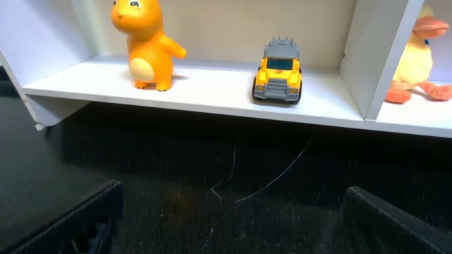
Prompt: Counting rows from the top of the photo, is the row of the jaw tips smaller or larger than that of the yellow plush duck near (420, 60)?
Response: Larger.

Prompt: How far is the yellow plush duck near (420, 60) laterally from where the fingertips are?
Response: Right: 245 mm.

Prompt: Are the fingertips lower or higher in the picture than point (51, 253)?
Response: Higher.

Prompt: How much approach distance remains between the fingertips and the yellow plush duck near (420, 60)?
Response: Approx. 251 mm.

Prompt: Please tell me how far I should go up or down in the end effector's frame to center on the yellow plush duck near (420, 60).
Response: Up: 20 mm.

